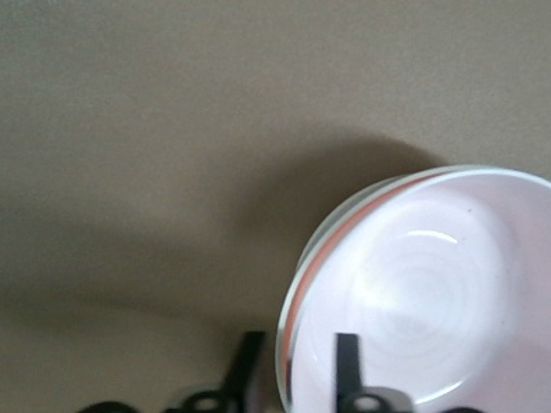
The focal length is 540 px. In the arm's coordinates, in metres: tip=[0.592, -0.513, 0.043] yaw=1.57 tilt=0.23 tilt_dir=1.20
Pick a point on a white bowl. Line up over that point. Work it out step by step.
White bowl: at (473, 275)
Going straight down, the gripper lands at: (300, 386)
Offset right in the image ≈ 0.072 m
Offset up in the image ≈ 0.020 m
Image right, in the arm's axes = (cos(yaw), sin(yaw)) = (cos(1.57), sin(1.57)) = (0.001, 1.000)
Image up, in the arm's axes = (-sin(yaw), cos(yaw)) = (-1.000, 0.001)
Move = offset right · image right + offset up · image up = 0.072 · (0.001, 1.000) + 0.020 · (-1.000, 0.001) = (-0.020, 0.072) m
Goal = tip + move = (0.592, -0.513) + (-0.020, 0.072) = (0.572, -0.441) m
Distance to move = √((-0.020)² + 0.072²) = 0.075 m
Lined up before the move (within 0.02 m)? 0.075 ≥ 0.02, so no
